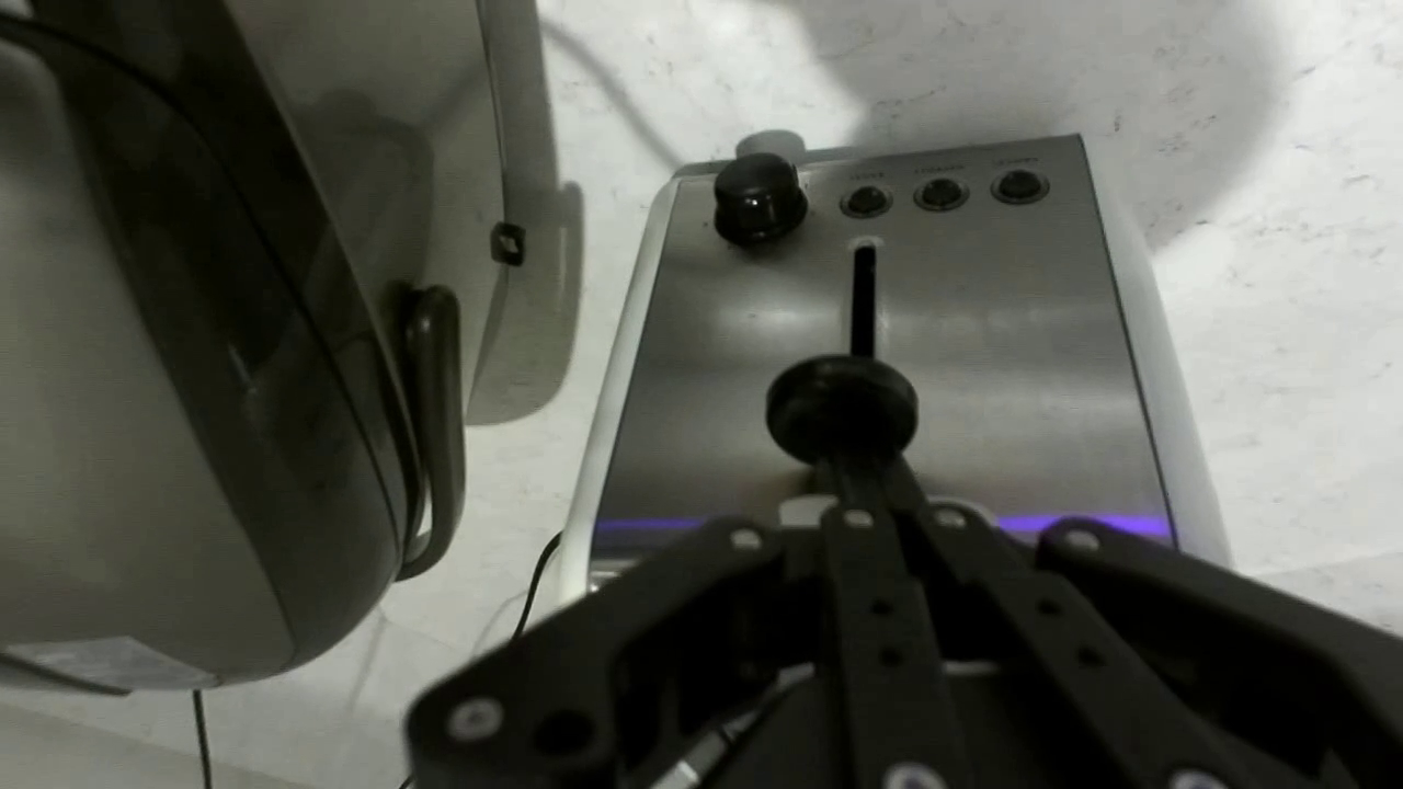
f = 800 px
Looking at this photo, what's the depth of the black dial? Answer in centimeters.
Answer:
23.7 cm
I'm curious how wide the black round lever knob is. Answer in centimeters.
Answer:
3.2 cm
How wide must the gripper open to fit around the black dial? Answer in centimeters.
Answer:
2.7 cm
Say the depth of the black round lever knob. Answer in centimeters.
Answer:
16.5 cm
